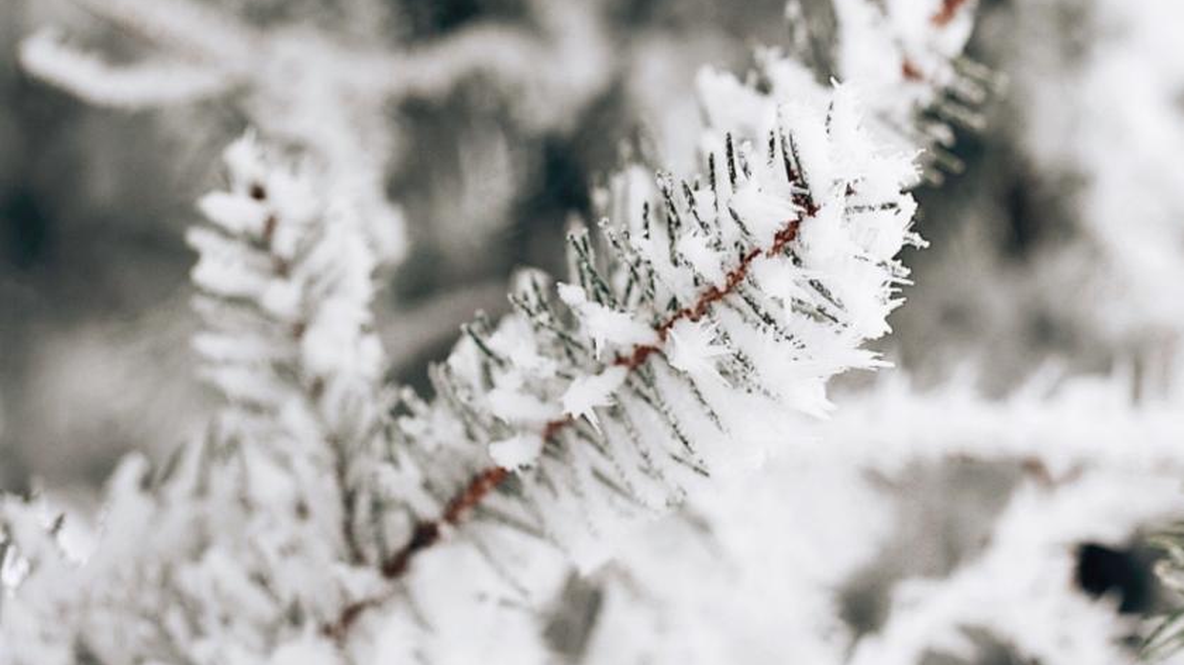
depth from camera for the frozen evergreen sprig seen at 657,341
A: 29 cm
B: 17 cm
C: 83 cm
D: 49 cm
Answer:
B: 17 cm
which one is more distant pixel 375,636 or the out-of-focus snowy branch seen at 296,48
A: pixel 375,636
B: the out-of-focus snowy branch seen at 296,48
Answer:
B: the out-of-focus snowy branch seen at 296,48
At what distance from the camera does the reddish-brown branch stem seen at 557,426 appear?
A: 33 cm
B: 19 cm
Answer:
B: 19 cm
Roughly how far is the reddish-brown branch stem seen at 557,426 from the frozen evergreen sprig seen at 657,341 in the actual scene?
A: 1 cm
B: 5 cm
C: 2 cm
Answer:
C: 2 cm
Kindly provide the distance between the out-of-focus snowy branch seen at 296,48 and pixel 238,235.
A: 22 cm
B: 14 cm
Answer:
A: 22 cm
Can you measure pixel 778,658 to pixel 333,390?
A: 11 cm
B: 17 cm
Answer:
B: 17 cm
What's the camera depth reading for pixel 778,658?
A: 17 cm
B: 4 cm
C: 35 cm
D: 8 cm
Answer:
C: 35 cm
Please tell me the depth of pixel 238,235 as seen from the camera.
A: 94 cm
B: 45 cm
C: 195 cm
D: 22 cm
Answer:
D: 22 cm
